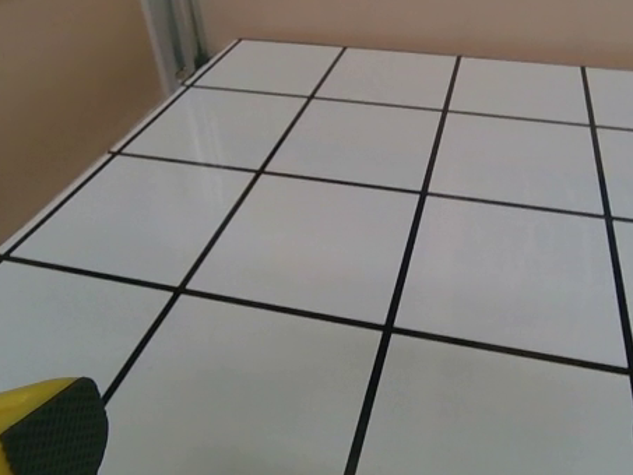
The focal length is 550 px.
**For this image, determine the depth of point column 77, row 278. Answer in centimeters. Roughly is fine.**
28 cm.

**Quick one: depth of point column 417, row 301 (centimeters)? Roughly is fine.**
It's about 25 cm away.

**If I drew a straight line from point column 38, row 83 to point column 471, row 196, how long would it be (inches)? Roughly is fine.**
Around 11 in.

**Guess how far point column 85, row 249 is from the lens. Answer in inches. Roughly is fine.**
12 in from the camera.

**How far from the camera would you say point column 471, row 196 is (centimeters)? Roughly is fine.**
Its depth is about 31 cm.

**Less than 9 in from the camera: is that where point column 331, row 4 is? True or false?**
false

